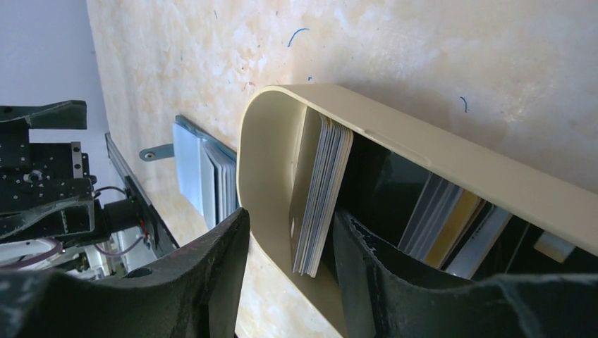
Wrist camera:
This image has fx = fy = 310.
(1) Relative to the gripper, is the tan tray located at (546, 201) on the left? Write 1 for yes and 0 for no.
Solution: 0
